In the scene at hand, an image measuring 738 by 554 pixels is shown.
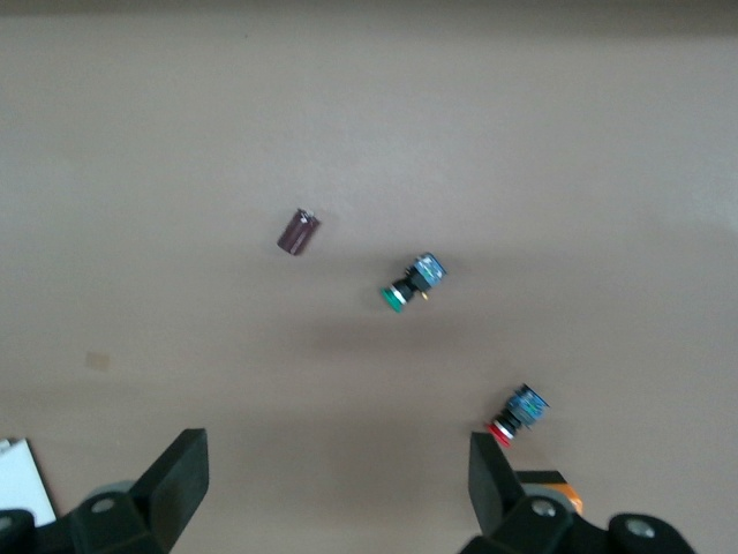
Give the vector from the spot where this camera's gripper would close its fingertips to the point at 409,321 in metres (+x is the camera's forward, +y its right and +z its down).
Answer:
(0.408, 0.059, -0.005)

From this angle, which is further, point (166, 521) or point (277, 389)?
point (277, 389)

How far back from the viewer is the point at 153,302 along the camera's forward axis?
1.863 feet

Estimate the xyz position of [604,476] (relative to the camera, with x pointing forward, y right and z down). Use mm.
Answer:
(608, 320, 271)

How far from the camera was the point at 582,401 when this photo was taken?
59.0cm

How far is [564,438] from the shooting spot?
59.9 centimetres

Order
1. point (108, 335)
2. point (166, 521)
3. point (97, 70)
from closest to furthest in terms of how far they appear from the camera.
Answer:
point (166, 521) → point (97, 70) → point (108, 335)

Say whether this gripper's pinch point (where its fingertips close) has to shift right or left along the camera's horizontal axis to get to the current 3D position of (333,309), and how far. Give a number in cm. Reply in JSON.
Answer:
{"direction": "left", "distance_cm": 3.8}

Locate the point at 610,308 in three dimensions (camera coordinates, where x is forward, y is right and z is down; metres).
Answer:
(0.570, 0.307, 0.038)

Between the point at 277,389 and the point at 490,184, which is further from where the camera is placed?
the point at 277,389

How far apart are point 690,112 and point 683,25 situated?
0.098 meters

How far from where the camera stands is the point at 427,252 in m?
0.557

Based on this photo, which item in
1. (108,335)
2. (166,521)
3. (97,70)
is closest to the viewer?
(166,521)

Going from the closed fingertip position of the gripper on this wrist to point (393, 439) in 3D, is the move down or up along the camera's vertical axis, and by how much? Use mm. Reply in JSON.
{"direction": "down", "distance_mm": 156}

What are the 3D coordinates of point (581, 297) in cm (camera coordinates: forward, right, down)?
(56.8, 26.8, 2.3)

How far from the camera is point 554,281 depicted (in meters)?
0.564

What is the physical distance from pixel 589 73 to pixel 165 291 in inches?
22.99

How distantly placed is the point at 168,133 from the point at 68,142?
12.4 cm

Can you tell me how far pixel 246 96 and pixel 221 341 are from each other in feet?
0.999

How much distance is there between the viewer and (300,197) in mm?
547

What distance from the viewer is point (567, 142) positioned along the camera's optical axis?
0.537 metres

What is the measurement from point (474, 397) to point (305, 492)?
266mm

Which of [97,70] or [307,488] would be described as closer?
[97,70]

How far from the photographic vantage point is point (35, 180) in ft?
1.782

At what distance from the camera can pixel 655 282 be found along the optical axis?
56.5 centimetres

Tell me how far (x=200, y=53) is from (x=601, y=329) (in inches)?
23.67

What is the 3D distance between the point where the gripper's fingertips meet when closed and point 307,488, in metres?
0.507
